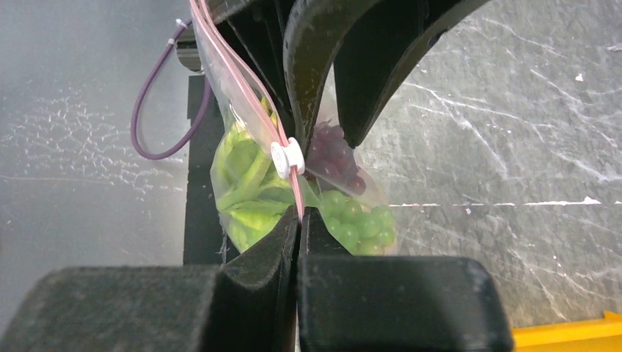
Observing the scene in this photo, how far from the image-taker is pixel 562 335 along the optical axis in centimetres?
33.2

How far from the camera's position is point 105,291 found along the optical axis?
32mm

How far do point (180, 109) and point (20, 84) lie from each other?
0.243m

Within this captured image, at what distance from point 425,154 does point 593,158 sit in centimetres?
22.9

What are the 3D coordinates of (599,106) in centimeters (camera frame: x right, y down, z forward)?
(39.8, -9.6, 44.3)

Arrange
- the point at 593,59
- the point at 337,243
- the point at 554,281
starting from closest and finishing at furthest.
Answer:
the point at 337,243, the point at 554,281, the point at 593,59

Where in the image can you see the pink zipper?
[243, 84]

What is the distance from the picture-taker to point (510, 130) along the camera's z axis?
0.438 metres

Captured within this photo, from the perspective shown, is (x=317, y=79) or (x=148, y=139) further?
(x=148, y=139)

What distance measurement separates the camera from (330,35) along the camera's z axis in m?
0.094

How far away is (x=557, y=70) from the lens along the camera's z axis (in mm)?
454

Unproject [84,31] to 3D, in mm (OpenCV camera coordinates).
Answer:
(-350, -215, 474)

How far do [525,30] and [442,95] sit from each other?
0.548 ft

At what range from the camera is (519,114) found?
442 mm

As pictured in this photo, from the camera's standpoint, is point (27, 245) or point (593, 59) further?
point (593, 59)

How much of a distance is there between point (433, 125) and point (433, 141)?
23 mm

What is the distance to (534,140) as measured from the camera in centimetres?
43.5

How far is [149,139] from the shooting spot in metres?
0.440
